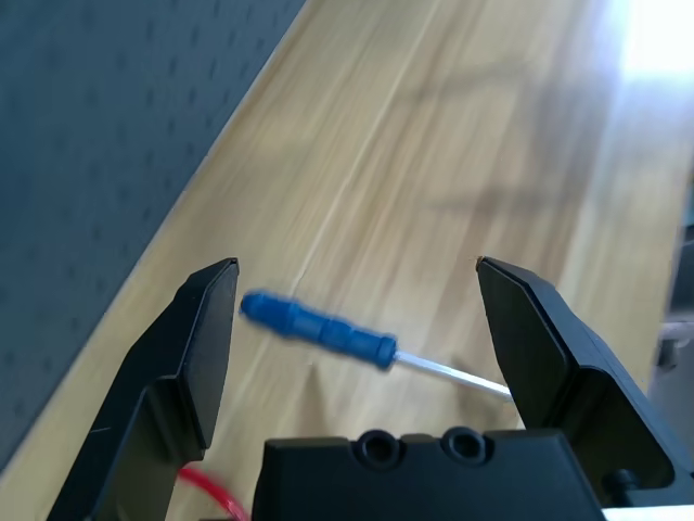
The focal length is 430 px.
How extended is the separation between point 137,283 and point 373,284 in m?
0.145

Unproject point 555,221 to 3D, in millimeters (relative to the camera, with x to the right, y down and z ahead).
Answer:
(121, -24, 247)

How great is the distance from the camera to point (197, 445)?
0.298 ft

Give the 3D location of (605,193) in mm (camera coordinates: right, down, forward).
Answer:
(151, -41, 249)

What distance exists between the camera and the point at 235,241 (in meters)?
0.267

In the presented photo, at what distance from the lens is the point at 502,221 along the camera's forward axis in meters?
0.252

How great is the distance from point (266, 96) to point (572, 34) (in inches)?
8.54

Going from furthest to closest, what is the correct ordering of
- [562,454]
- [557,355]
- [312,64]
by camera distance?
[312,64]
[557,355]
[562,454]

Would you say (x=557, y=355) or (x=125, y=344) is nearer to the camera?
(x=557, y=355)

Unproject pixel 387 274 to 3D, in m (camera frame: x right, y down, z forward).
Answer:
(0.023, 0.006, 0.248)

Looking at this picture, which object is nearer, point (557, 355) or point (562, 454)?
point (562, 454)

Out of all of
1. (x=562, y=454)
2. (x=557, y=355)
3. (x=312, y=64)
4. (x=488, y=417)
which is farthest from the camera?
(x=312, y=64)

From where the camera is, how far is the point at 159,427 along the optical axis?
80 mm

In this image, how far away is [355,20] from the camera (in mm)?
327

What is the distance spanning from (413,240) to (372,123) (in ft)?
0.304

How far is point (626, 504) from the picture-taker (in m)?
0.061

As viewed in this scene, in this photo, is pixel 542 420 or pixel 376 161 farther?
pixel 376 161

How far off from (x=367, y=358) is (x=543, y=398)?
143mm

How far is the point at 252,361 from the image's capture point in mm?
236

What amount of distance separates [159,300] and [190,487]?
0.347 ft

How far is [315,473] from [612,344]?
0.214 m

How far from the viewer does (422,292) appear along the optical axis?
0.241 meters

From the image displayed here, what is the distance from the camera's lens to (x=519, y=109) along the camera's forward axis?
0.914ft
